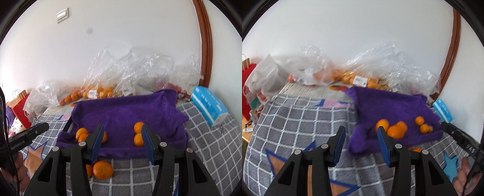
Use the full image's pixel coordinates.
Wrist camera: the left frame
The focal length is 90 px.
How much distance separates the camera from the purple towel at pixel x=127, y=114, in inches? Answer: approximately 11.9in
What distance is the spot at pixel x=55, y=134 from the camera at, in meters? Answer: approximately 0.256m
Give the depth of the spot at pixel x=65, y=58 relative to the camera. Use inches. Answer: approximately 16.3in
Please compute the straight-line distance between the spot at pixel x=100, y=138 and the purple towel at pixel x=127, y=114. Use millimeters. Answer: approximately 212mm
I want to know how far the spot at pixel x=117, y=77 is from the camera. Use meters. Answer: approximately 0.403m
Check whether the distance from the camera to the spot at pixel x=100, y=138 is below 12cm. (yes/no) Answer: yes
